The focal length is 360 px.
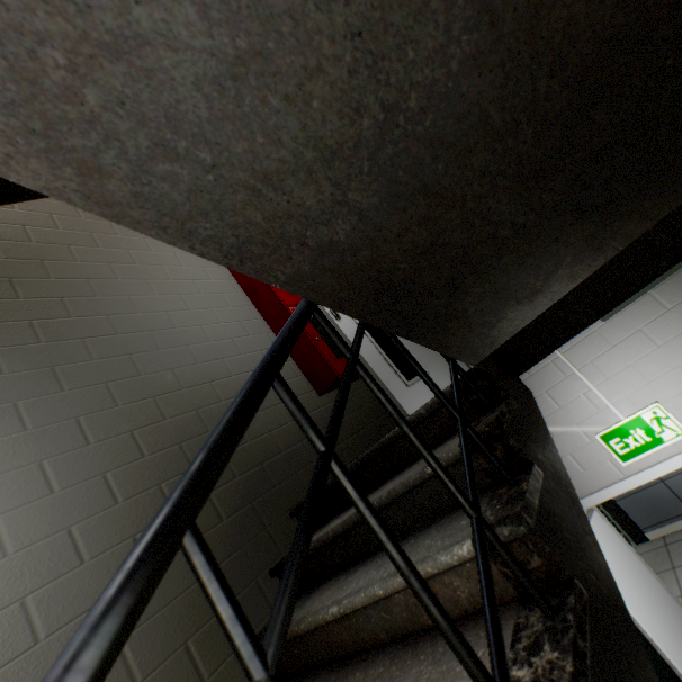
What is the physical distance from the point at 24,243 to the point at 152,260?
31.7 inches

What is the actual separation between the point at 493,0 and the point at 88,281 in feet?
8.85

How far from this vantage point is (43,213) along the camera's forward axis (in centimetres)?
260

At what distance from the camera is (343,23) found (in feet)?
1.85

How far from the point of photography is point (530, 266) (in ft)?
3.51

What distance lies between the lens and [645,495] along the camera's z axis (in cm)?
534

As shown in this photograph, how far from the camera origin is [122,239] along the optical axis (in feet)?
9.56

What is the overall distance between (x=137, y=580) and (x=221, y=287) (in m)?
3.11

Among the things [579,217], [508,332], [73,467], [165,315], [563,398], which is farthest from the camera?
[563,398]

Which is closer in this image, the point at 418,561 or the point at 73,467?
the point at 418,561

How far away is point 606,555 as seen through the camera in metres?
2.62

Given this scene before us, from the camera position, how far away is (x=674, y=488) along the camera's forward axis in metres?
5.14

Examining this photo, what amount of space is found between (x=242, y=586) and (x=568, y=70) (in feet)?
7.42

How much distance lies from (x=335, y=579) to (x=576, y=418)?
7.71 ft

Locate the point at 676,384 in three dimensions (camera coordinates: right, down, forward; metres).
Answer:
(2.36, 0.30, 2.52)

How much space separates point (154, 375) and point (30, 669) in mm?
1385

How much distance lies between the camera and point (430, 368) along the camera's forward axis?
3008mm

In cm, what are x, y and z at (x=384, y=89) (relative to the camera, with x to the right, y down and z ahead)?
(8, -45, 64)

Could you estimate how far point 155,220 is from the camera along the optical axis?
713mm

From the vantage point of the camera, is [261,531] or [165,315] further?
[165,315]

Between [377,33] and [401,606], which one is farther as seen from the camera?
[401,606]

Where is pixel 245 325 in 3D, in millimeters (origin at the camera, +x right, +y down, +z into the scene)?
(-828, -134, 3139)

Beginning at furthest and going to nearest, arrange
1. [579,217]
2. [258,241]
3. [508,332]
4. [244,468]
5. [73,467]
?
1. [244,468]
2. [73,467]
3. [508,332]
4. [579,217]
5. [258,241]
